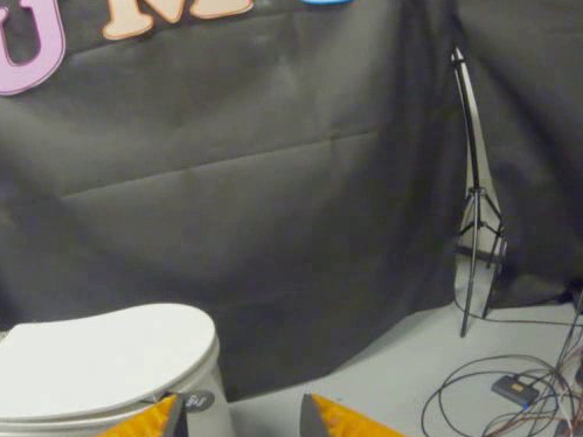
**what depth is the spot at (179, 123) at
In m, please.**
About 0.715 m.

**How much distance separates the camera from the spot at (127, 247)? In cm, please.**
The camera is 72.2 cm from the spot at (127, 247).

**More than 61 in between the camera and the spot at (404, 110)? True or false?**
False.

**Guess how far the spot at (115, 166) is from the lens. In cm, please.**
Close to 69.1 cm.

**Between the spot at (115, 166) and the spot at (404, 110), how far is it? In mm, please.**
Somewhere around 654 mm.

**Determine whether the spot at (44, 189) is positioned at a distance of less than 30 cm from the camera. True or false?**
False.

